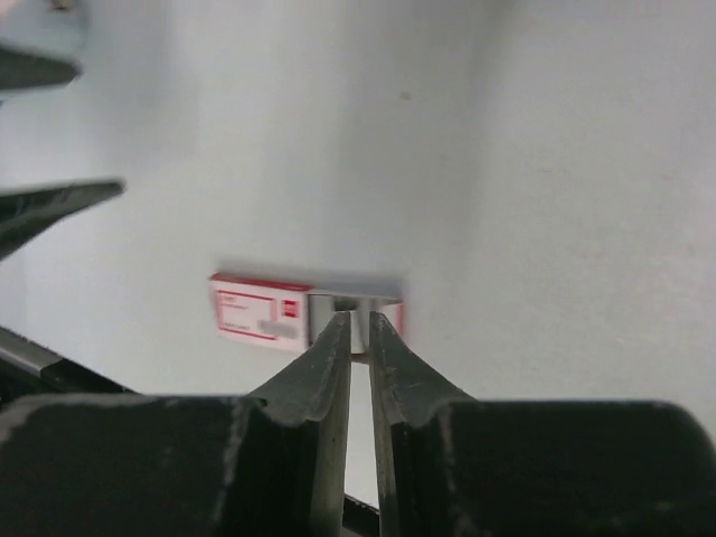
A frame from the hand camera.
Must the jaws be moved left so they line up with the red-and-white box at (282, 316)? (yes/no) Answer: yes
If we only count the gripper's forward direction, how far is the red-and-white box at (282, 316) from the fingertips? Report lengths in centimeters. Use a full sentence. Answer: The along-axis distance from the fingertips to the red-and-white box at (282, 316) works out to 6 centimeters.
